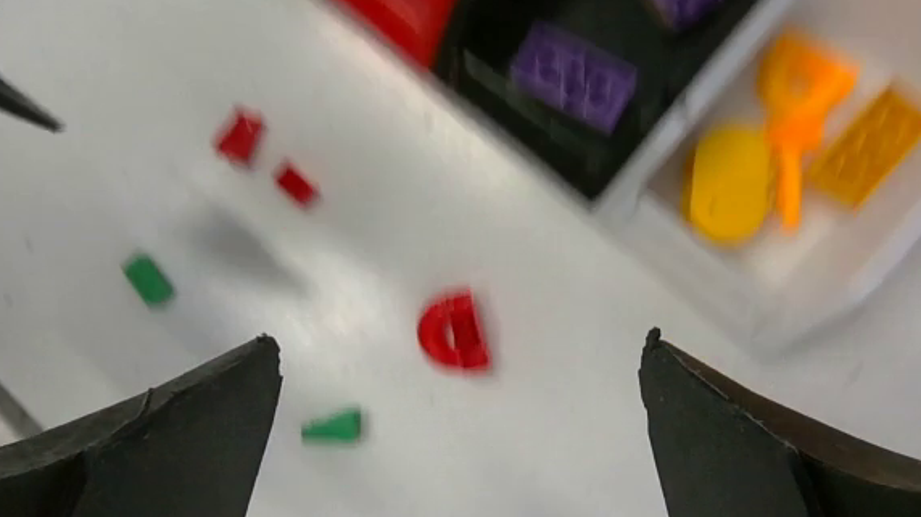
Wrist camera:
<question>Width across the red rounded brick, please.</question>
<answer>1.5 inches</answer>
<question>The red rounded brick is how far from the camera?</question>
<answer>14.5 inches</answer>
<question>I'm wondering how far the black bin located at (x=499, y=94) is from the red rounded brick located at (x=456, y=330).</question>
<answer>5.3 inches</answer>
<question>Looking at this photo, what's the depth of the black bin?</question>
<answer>13.3 inches</answer>
